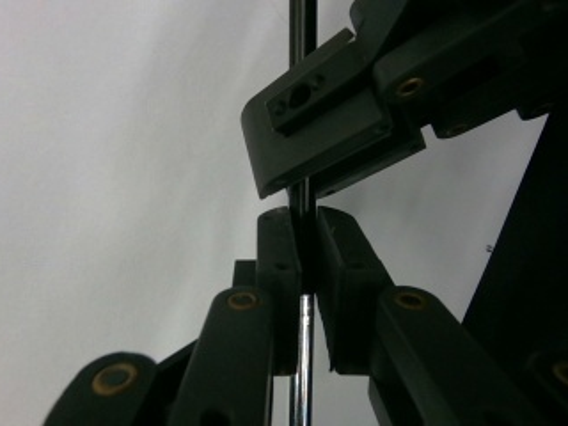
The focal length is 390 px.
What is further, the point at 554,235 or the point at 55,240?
the point at 554,235

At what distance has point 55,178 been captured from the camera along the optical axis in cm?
15.1

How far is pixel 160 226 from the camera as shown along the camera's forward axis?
0.514 ft

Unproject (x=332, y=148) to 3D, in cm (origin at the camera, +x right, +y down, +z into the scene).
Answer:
(1.1, -1.4, 8.4)

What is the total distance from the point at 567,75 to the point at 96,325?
0.174 metres

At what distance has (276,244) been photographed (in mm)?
82

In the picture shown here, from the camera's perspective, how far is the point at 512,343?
175mm

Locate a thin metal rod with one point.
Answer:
(302, 354)

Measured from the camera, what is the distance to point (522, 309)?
174mm

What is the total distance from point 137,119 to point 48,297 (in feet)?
0.268

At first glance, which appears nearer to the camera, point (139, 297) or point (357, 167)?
point (357, 167)

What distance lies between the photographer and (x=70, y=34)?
14.8 centimetres

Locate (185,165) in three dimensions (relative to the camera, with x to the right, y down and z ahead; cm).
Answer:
(-4.0, -1.9, 15.6)

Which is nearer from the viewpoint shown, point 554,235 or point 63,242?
point 63,242

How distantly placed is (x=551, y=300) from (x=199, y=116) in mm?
174

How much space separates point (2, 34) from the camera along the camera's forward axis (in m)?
0.146

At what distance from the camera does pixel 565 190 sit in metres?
0.173

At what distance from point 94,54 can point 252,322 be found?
13.9 cm
